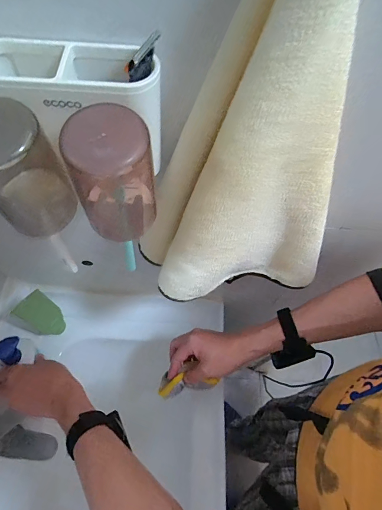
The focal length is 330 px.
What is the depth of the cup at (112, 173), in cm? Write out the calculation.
Edge pixels: (83, 107), (138, 240)
Actual size: about 12.4 cm
Apparent size = sqrt((138 - 83)^2 + (240 - 107)^2) = 144 px
Depth = focal length * actual size / apparent size = 330 * 12.4 / 144 = 28.4 cm
